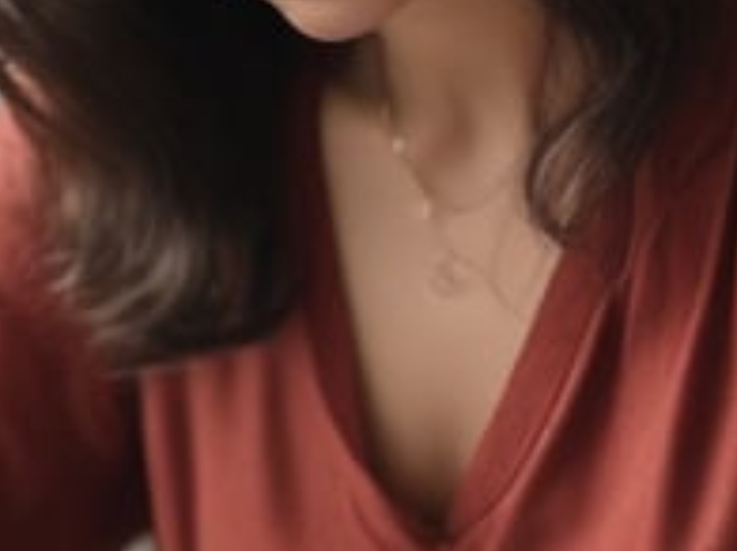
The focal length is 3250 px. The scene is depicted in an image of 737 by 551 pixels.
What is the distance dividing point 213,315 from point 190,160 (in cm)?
8

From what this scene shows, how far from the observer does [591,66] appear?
1.35m

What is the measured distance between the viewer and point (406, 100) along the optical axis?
148cm

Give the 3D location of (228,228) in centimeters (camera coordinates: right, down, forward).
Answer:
(-6, -2, 146)

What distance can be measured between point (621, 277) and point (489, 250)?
10 centimetres

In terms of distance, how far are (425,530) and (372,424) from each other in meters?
0.07

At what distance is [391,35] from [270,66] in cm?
8

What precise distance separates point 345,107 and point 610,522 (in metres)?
0.28

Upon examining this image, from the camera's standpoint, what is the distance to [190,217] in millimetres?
1459

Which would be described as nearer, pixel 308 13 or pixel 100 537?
pixel 308 13

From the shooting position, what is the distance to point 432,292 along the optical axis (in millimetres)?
1438

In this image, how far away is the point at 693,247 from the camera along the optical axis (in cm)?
134

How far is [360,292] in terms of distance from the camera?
4.79ft

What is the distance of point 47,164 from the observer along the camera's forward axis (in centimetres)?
149

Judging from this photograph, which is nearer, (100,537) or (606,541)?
(606,541)

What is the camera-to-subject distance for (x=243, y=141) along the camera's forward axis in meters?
1.50

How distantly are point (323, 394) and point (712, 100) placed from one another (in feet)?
0.72

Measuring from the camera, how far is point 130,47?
1458mm

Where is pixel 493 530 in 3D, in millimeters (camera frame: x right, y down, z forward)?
(51, 105, 1348)

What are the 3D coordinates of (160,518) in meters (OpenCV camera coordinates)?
(-0.10, 0.11, 1.50)
